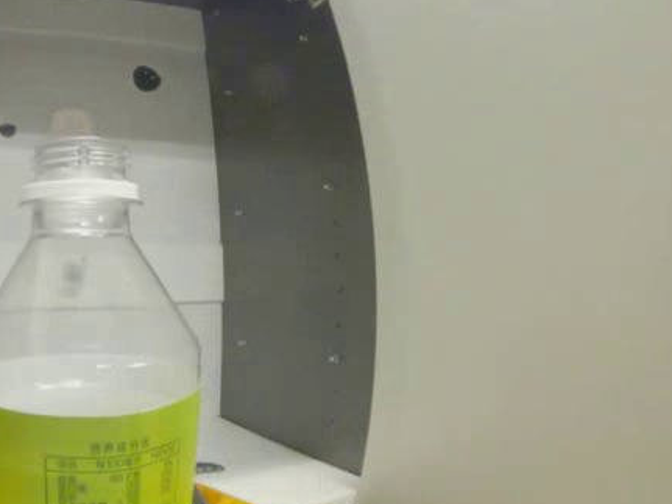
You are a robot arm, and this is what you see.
Prompt: Which of pixel 325,259 or pixel 181,46 is the shorter distance from the camera?
Response: Pixel 325,259.

Prompt: Depth ordering question: the open grey cabinet at pixel 74,56 in front of pixel 487,354 relative to the camera? True or false?
Response: False.

Prompt: How far is pixel 78,66 from me, looking through this camera? Report lengths in cm.
Response: Approximately 53.5cm.

Prompt: How far away does pixel 298,61 sit from the point where this was shot? Report lengths in cm.
Response: Approximately 48.3cm.

Prompt: Please report the distance between the lens and pixel 281,252. Report lengths in cm.
Response: Approximately 52.5cm.

Prompt: How much distance lies between the open grey cabinet at pixel 74,56 and pixel 298,61, point to point? Report lengths in cm.
Response: Approximately 30.5cm.

